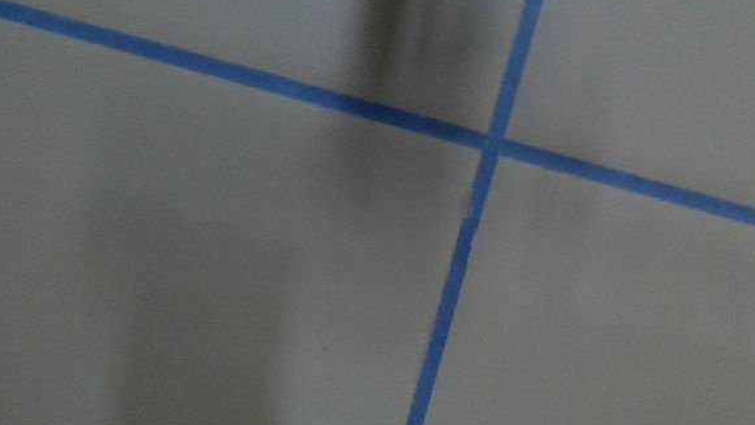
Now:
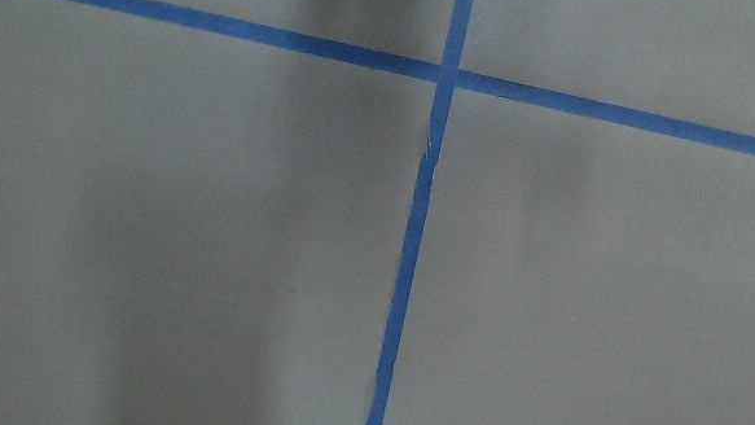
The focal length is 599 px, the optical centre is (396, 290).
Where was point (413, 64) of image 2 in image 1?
[460, 131]
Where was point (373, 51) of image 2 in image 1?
[421, 116]
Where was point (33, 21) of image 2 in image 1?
[84, 69]
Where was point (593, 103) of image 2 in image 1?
[635, 177]
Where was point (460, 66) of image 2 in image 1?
[505, 136]
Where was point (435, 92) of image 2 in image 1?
[480, 159]
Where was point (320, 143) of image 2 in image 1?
[363, 204]
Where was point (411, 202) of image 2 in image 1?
[449, 267]
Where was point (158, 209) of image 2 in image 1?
[199, 262]
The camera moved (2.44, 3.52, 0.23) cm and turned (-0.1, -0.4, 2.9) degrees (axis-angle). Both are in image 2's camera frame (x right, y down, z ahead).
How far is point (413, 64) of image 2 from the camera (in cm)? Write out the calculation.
Match in image 1: (460, 131)
Lens distortion: small
Without the rotation = (460, 131) rotated by (0.1, 0.4, -2.9) degrees = (456, 127)
Disparity in y = 127 - 64 = 63 px
Pixels from centre = 127 - 290 = -163 px
Depth = (focal length · move down - pixels from centre · move ahead) / disparity = (599 · 3.52 - (-163) · 0.23) / 63 = (2108.48 - (-37.49)) / 63 = 2145.97 / 63 = 34.1 cm
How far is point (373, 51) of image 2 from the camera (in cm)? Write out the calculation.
Match in image 1: (421, 116)
Lens distortion: small
Without the rotation = (421, 116) rotated by (0.1, 0.4, -2.9) degrees = (416, 114)
Disparity in y = 114 - 51 = 63 px
Pixels from centre = 114 - 290 = -176 px
Depth = (focal length · move down - pixels from centre · move ahead) / disparity = (599 · 3.52 - (-176) · 0.23) / 63 = (2108.48 - (-40.48)) / 63 = 2148.96 / 63 = 34.1 cm
